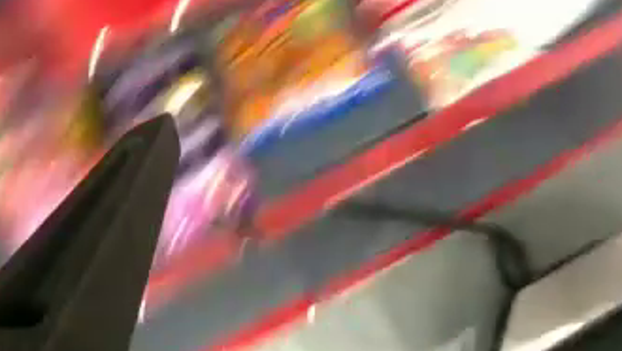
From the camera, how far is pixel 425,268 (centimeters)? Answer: About 109.1 cm.
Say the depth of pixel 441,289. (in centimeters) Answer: Around 108.2 cm.
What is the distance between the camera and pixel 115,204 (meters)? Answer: That's 0.103 m.
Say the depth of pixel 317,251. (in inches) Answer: Pixel 317,251 sits about 38.8 in away.
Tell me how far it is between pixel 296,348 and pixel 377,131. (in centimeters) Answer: Straight line: 59.6 cm.
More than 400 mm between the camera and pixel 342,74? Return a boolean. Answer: true
